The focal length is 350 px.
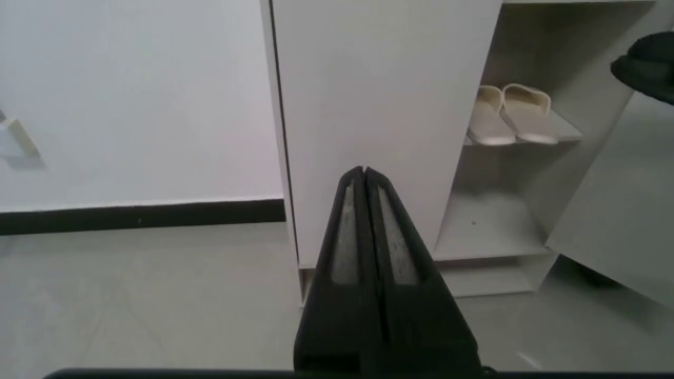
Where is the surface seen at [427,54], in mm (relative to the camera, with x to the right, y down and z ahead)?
(104, -160, 399)

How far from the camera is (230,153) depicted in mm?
786

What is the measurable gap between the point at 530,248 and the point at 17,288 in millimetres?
1109

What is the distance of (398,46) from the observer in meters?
0.39

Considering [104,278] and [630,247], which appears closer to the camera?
[630,247]

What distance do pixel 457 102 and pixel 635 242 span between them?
15.96 inches

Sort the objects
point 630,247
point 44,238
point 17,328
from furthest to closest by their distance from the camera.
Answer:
point 44,238, point 17,328, point 630,247

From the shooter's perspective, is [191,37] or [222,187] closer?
[191,37]

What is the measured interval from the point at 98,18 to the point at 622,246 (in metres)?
0.98

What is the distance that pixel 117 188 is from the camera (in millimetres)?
824

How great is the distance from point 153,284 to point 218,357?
0.798ft

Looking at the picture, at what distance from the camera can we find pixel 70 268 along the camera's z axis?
81.0 cm

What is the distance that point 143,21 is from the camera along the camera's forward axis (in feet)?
1.99

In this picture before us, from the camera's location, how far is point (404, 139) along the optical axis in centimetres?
47.1

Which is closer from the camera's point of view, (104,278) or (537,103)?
(537,103)

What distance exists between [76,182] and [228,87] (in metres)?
0.45

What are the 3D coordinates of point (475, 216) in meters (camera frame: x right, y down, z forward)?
(0.297, 0.050, 0.743)

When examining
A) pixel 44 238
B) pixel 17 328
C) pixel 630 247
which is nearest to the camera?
pixel 630 247

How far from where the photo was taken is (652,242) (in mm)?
548

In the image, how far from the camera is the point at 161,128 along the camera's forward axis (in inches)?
28.99

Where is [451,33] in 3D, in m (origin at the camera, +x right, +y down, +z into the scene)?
(0.128, -0.179, 0.388)

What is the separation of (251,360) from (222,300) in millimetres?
152

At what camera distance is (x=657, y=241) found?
21.37 inches
